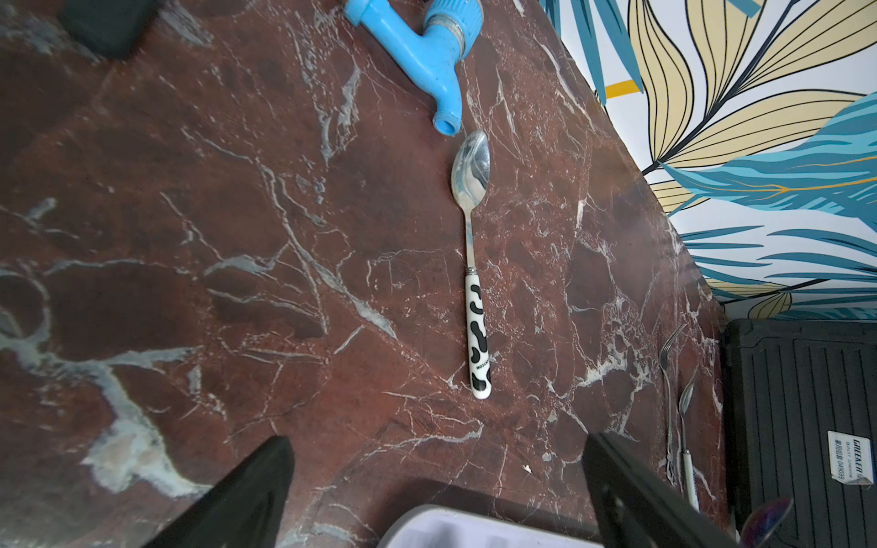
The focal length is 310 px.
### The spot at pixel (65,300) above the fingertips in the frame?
Yes.

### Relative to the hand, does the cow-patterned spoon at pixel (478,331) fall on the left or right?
Right.

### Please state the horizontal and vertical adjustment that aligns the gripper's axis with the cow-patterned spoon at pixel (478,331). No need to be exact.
Right by 3cm and down by 5cm.

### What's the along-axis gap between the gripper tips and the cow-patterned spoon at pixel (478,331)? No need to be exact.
12cm.

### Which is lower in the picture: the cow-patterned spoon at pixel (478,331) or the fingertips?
The fingertips.

